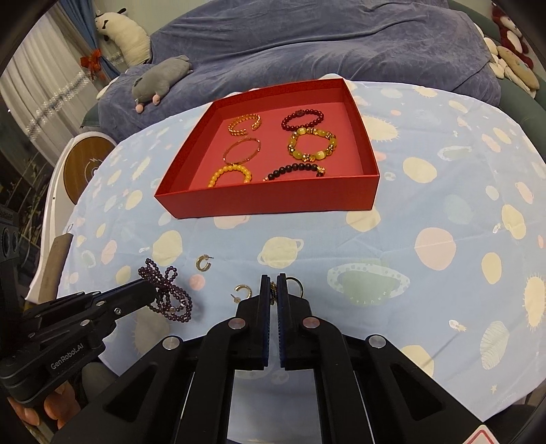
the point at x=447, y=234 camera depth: 0.160 m.
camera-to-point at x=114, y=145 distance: 0.969 m.
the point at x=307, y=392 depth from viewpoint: 0.130 m.
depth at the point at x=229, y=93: 0.771 m.
